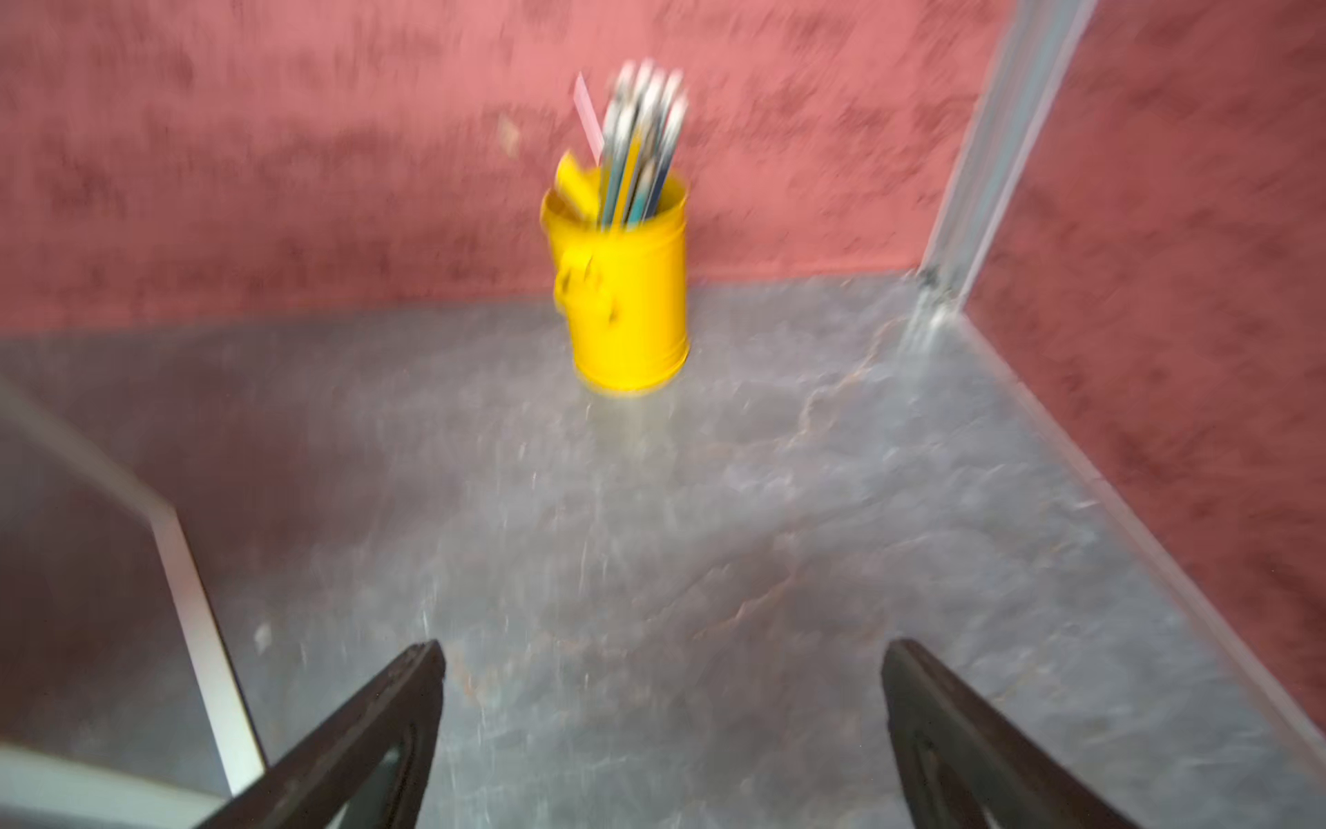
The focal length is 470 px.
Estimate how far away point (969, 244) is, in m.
0.423
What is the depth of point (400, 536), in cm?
26.9
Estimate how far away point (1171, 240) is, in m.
0.270
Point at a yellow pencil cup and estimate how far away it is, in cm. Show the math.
Pixel: (626, 288)
Edges: (554, 296), (685, 281)
Size in the image = √((685 - 554)² + (296 - 281)²) = 132 px
Real size ≈ 8.6 cm
Depth = focal length · real size / size in the image = 470 · 8.6 / 132 = 30.6 cm
